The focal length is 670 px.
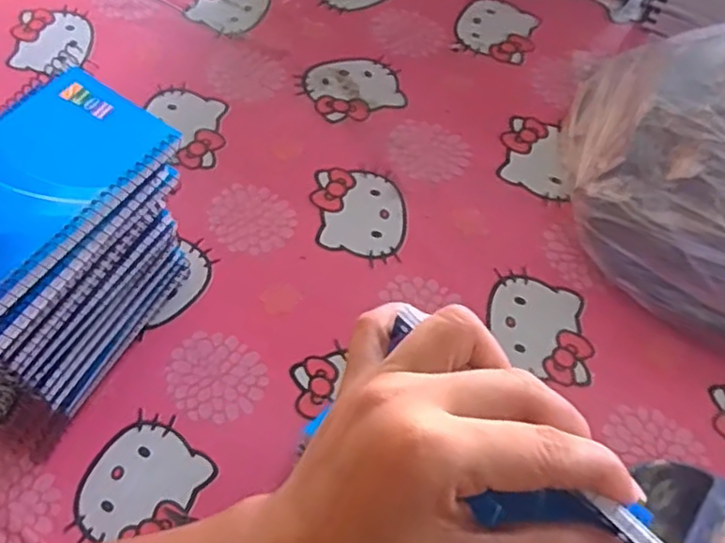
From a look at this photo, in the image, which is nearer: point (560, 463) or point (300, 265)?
point (560, 463)

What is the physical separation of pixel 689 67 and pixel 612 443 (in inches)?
10.30

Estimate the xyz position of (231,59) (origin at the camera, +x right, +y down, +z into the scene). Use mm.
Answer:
(-119, -188, 587)

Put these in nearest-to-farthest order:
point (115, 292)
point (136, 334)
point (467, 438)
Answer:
point (467, 438) → point (115, 292) → point (136, 334)

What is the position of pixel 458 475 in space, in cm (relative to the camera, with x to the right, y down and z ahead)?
(2.6, 5.8, 19.7)

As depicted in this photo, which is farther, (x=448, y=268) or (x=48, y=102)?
(x=448, y=268)

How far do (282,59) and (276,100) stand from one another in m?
0.05

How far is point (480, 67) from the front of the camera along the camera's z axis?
621 millimetres

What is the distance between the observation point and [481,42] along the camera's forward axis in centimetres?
63.7

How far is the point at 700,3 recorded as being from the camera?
2.067ft

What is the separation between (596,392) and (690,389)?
0.218 ft

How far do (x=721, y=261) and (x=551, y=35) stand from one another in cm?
30.7

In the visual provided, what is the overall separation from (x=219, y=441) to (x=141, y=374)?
7.1 centimetres

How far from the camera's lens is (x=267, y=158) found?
538mm

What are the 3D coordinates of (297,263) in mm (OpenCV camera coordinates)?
(-50, -6, 494)

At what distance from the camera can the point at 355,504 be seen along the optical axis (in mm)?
200

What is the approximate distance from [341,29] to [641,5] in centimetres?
27.9

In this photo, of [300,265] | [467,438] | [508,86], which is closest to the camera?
[467,438]

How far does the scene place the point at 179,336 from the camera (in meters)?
0.45

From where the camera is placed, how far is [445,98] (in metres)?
0.60

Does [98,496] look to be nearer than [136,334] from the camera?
Yes

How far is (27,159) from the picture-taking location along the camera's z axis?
32.8 centimetres

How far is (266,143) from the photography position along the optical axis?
1.788ft
